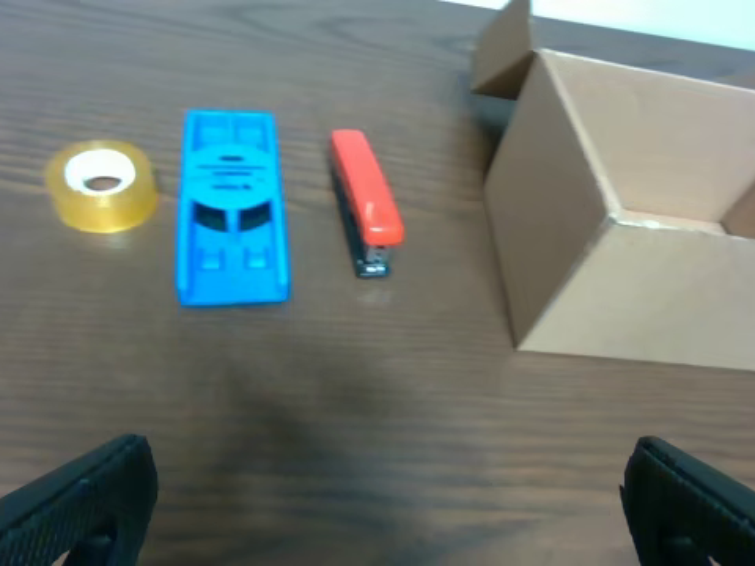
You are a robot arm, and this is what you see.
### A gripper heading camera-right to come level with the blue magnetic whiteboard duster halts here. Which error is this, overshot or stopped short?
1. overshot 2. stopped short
1

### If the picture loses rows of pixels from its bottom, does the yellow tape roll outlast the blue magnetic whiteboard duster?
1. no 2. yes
2

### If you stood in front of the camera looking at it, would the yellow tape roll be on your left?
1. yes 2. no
2

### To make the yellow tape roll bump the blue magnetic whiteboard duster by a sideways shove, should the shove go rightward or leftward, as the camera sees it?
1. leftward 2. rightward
2

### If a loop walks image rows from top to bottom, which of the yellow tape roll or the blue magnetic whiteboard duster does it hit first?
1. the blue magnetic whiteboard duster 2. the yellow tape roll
2

